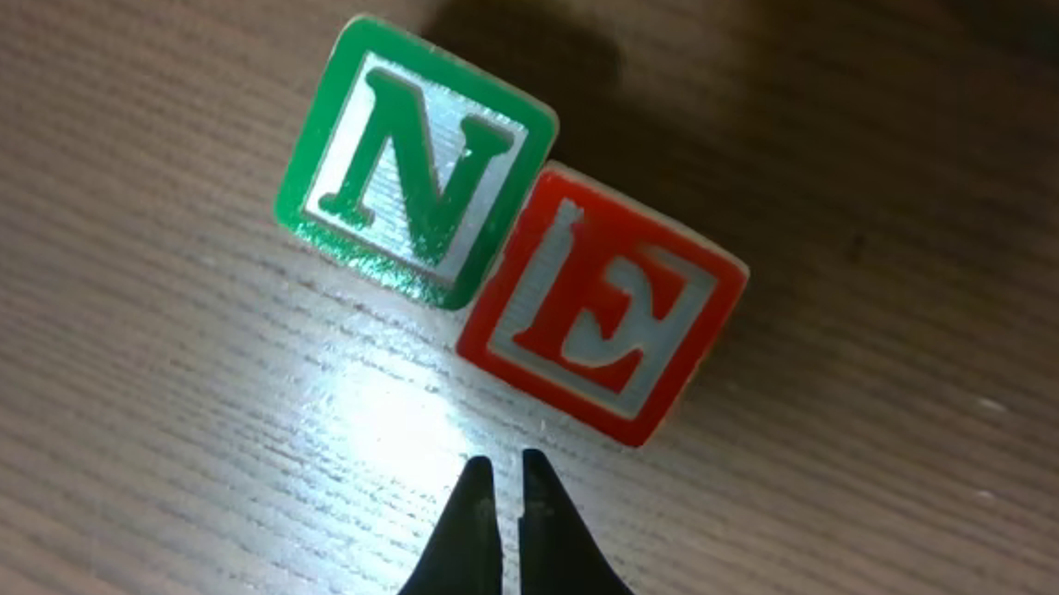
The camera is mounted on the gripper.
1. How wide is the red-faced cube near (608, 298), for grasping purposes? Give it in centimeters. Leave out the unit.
3
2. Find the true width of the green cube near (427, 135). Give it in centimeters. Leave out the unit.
3
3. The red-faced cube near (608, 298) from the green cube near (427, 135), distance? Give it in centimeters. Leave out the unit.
3
